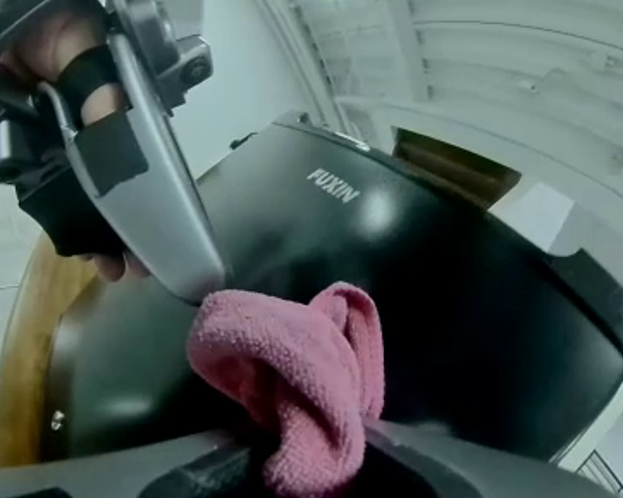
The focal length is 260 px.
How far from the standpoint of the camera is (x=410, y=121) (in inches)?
85.52

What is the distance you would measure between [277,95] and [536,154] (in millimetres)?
2739

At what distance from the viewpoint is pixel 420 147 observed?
2399mm

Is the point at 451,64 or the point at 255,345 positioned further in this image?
the point at 451,64

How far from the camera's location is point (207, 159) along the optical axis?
298.3cm

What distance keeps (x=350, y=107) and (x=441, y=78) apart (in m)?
1.156

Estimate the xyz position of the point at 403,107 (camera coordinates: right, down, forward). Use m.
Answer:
(0.793, -1.253, 2.125)

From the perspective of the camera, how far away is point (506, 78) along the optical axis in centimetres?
136.5

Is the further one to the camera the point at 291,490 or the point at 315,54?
the point at 315,54

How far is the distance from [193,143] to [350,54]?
195.3cm

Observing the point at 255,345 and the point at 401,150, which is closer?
the point at 255,345

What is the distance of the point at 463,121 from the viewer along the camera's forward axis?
167.8 centimetres

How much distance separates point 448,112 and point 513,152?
23.78 inches

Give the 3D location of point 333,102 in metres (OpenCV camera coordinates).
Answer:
(0.250, -1.740, 2.945)

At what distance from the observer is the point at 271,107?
3029mm

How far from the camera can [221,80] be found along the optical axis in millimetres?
2612

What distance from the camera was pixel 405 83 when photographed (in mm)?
1993
